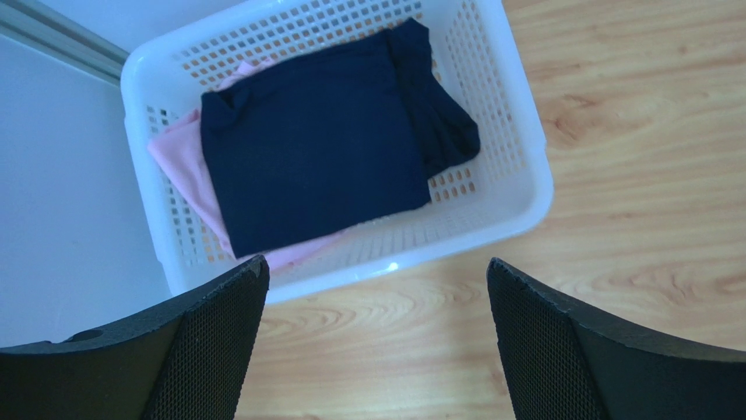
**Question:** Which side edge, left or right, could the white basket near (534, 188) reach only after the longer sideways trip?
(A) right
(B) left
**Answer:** B

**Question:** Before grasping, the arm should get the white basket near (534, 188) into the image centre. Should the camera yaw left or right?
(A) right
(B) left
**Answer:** A

